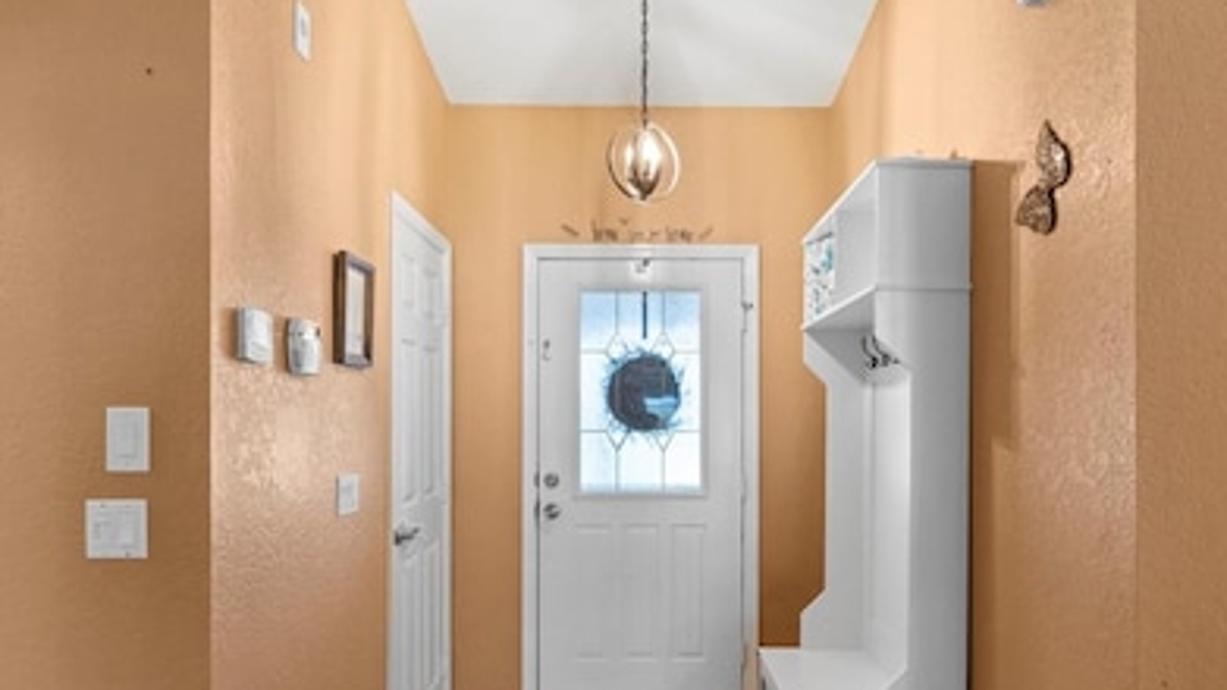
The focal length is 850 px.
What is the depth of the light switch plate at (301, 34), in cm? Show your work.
Edges: (302, 2), (302, 60)
True span ≈ 14.4 cm
Span in the image = 60 - 2 = 58 px
Depth = focal length · true span / span in the image = 850 · 14.4 / 58 = 211.0 cm
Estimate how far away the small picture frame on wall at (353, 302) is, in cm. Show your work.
Edges: (353, 253), (353, 369)
True span ≈ 33.1 cm
Span in the image = 369 - 253 = 116 px
Depth = focal length · true span / span in the image = 850 · 33.1 / 116 = 242.5 cm
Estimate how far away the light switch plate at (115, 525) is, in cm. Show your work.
Edges: (83, 529), (148, 529)
True span ≈ 12.4 cm
Span in the image = 148 - 83 = 65 px
Depth = focal length · true span / span in the image = 850 · 12.4 / 65 = 162.2 cm
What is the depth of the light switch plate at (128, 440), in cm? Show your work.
Edges: (128, 406), (128, 473)
True span ≈ 12.8 cm
Span in the image = 473 - 406 = 67 px
Depth = focal length · true span / span in the image = 850 · 12.8 / 67 = 162.4 cm
